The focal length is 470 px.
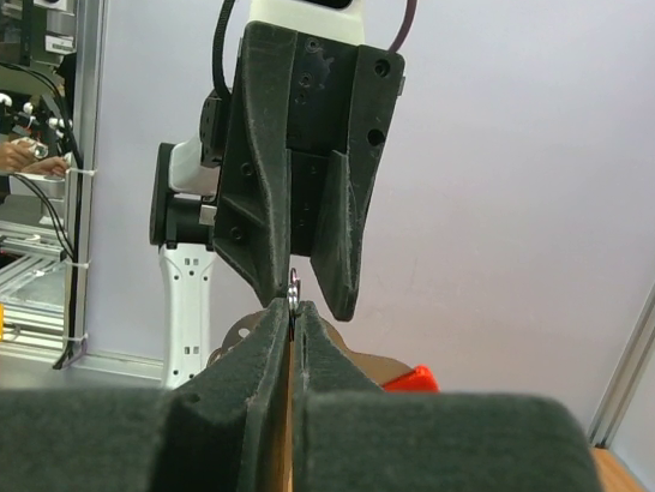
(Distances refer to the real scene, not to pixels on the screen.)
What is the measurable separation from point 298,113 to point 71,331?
0.757 meters

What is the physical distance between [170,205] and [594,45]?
68.9 cm

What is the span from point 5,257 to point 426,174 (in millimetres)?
1075

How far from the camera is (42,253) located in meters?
1.161

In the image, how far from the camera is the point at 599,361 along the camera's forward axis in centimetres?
90.1

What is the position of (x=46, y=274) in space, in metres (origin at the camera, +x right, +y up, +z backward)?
(-0.665, -0.067, -1.077)

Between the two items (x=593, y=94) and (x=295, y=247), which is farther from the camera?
(x=593, y=94)

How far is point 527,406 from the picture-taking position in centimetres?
3.4

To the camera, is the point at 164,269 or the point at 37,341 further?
the point at 37,341

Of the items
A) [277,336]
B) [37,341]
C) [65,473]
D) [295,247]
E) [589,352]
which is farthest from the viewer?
[589,352]

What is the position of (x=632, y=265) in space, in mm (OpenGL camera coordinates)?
(550, -36, -850)

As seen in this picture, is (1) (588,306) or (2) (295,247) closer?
(2) (295,247)

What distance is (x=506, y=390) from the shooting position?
0.906 m

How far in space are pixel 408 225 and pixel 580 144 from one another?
0.312 m

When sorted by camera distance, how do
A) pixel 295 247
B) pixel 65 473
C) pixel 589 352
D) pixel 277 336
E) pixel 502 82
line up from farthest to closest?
pixel 589 352, pixel 502 82, pixel 295 247, pixel 277 336, pixel 65 473

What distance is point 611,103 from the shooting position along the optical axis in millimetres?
768

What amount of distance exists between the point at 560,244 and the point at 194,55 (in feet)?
2.258

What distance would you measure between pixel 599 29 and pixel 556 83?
9.9 cm

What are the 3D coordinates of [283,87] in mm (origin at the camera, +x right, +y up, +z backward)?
(-18, 66, -194)

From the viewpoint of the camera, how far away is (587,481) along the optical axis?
0.101 feet

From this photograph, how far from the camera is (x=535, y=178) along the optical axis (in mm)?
794

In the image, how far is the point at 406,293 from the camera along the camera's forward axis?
0.837 m

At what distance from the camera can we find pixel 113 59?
0.699m
